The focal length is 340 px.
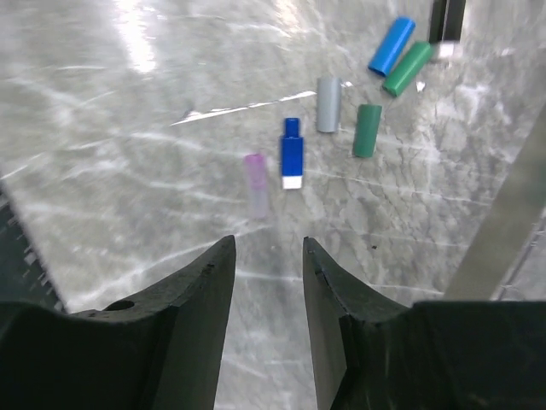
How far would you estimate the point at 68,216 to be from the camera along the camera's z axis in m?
0.205

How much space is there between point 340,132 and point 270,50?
0.063 m

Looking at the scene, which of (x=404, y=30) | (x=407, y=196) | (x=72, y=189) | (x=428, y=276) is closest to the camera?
(x=404, y=30)

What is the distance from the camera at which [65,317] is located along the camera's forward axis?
1.57 inches

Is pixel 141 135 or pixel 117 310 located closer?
pixel 117 310

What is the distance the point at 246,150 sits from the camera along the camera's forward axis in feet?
0.666

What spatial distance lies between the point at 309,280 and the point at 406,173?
0.444 ft

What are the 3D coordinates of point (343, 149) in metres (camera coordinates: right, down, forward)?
(0.040, -0.033, 0.209)

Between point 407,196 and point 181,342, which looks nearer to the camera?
point 181,342

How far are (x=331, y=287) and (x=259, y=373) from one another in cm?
21.0

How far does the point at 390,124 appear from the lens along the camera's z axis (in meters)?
0.207

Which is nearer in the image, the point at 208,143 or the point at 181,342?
the point at 181,342

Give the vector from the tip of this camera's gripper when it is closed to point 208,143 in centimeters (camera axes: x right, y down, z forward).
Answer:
(-3.7, -5.4, 5.0)

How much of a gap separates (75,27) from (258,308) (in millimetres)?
203

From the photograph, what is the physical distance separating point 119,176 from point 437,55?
19.7 cm

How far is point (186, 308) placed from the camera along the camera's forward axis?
0.252 ft

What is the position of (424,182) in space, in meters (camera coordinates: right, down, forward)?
(0.097, -0.014, 0.223)

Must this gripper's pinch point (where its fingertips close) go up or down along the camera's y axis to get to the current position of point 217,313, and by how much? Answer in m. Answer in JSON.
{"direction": "down", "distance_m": 0.019}

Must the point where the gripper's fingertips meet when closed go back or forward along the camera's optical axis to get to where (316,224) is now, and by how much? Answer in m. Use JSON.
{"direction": "forward", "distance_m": 0.075}

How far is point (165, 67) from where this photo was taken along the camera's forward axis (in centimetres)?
18.3

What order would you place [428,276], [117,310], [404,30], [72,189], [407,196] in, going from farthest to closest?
[428,276]
[407,196]
[72,189]
[404,30]
[117,310]

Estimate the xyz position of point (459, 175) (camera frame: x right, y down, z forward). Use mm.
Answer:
(121, -19, 224)

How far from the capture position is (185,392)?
0.077 m

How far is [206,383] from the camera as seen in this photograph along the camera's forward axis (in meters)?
0.095

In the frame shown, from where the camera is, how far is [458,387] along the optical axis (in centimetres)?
2.9

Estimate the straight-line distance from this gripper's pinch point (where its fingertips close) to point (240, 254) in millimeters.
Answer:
82
